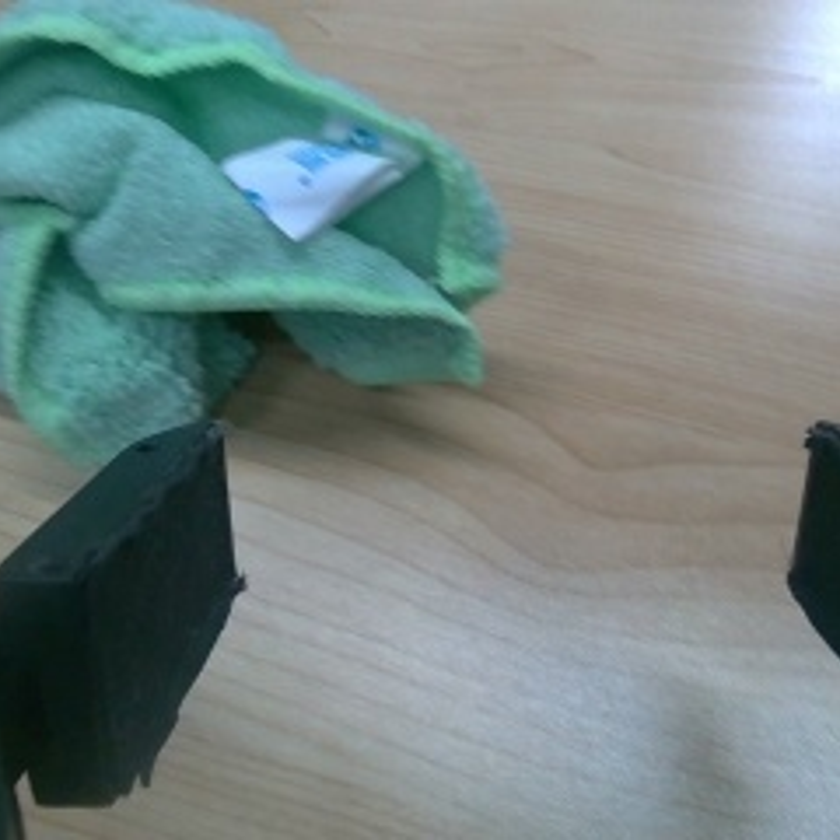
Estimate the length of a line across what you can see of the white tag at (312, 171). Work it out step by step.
Real size ≈ 2.8 cm
Endpoints: (257, 205), (377, 133)
Size in the image = √((377 − 257)² + (205 − 133)²) = 140 px
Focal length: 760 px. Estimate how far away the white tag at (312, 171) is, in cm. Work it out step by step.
Distance from the camera = focal length × real size / size in the image = 760 × 2.8 / 140 = 15.2 cm
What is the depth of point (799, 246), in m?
0.192
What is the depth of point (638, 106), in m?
0.235
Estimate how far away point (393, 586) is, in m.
0.147
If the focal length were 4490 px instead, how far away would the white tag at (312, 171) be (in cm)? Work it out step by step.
Distance from the camera = focal length × real size / size in the image = 4490 × 2.8 / 140 = 89.8 cm
